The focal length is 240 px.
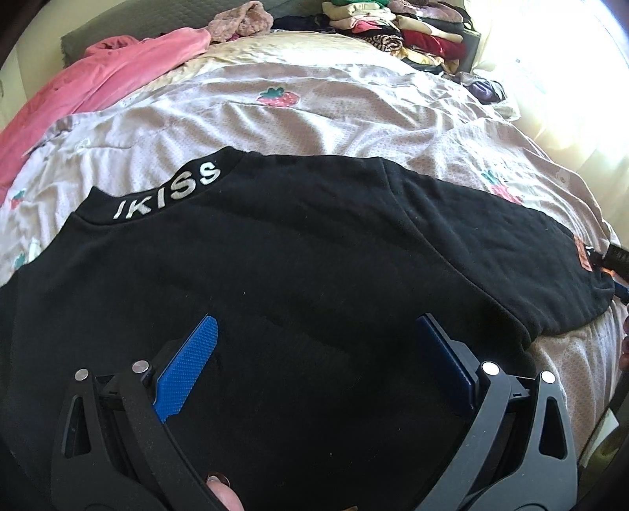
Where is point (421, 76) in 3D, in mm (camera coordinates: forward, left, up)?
(387, -233, 378)

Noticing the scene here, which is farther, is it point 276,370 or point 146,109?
point 146,109

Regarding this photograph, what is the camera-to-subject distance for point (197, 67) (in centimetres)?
49.9

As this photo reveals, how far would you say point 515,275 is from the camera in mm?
127

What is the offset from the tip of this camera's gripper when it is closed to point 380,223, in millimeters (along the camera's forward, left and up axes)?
(15, -41, 52)

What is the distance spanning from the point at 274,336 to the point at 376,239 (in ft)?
0.26

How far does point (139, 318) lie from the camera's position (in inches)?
4.10

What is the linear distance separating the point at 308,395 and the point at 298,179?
13.4 centimetres

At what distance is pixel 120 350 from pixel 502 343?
0.21 m

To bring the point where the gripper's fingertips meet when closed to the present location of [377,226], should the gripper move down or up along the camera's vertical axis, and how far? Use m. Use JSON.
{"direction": "up", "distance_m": 0.050}

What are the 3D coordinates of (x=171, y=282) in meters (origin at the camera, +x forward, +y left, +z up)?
(0.118, 0.080, -0.018)

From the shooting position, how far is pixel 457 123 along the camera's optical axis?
265 millimetres

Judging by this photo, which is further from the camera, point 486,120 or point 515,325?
point 486,120

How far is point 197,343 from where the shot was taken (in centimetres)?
8.8

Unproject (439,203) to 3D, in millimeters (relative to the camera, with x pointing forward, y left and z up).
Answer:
(169, -98, 37)

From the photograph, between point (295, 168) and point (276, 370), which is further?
point (295, 168)

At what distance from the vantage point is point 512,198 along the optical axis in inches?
7.63

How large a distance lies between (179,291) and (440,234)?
0.536 ft

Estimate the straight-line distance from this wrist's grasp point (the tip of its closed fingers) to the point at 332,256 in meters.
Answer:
0.03

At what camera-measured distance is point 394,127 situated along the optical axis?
0.24m

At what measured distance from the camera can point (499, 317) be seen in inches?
4.06

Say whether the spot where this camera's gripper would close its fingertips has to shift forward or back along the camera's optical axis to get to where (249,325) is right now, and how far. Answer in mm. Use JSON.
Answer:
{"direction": "back", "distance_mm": 20}

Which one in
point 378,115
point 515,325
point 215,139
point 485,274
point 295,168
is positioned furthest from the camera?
point 378,115

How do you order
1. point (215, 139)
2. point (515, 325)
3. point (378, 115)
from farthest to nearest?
point (378, 115) > point (215, 139) > point (515, 325)

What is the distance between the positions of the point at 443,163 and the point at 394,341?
18.6cm

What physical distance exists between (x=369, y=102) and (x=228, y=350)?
298mm

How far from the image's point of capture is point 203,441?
0.245 ft
